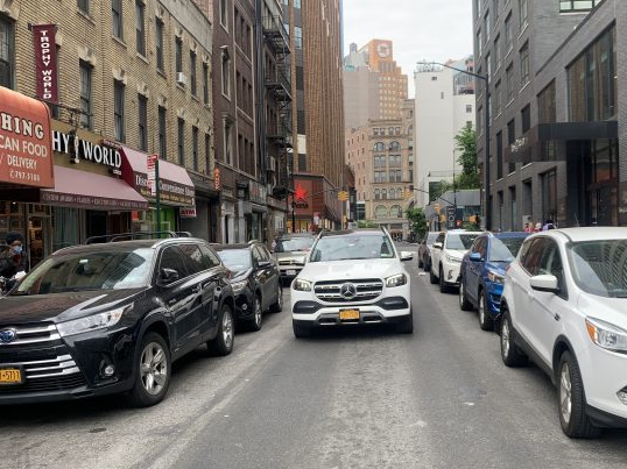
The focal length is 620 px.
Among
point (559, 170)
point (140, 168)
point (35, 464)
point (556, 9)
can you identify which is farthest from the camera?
point (556, 9)

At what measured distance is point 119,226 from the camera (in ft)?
64.7

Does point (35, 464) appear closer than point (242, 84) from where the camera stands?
Yes

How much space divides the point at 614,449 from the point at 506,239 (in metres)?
6.73

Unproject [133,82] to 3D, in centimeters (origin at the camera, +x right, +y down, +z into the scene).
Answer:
(-568, -482, 2006)

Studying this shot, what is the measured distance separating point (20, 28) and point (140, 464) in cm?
1204

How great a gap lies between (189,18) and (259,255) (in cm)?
1641

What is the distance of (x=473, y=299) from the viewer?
1142 cm

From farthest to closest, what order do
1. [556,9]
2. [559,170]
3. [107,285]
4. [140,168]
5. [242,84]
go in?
1. [242,84]
2. [556,9]
3. [559,170]
4. [140,168]
5. [107,285]

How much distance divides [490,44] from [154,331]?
145 ft

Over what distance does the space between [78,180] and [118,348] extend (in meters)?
10.0

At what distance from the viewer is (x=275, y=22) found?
48.1 m

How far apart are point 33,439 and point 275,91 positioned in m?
41.0

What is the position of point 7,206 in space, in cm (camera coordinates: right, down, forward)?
(-643, -58, 1343)

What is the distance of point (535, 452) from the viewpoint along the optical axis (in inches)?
181

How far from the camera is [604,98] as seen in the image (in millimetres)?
21394

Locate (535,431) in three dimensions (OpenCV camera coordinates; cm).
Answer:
(185, 165, 508)

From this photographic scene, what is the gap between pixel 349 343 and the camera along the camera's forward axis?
9391mm

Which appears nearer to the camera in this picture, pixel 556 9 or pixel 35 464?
pixel 35 464

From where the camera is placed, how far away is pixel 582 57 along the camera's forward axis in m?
23.8

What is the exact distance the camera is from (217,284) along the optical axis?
894 centimetres

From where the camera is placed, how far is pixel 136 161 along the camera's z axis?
19.3 meters

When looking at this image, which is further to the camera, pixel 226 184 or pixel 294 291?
pixel 226 184
